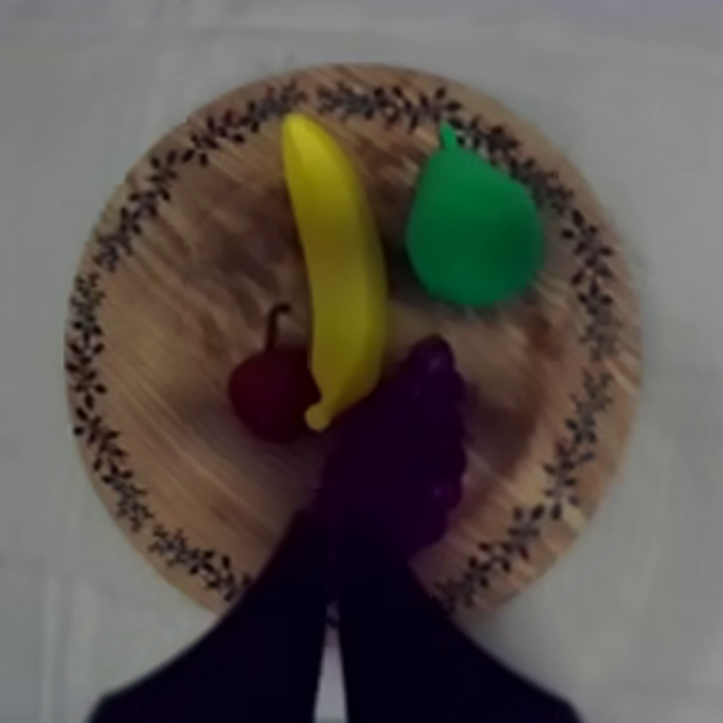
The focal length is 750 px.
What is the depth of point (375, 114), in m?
0.372
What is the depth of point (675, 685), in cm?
35.8
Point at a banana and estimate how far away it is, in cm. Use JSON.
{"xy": [324, 187], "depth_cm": 34.2}
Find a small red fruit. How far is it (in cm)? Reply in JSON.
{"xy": [270, 383], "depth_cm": 34.2}
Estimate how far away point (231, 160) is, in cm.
38.5
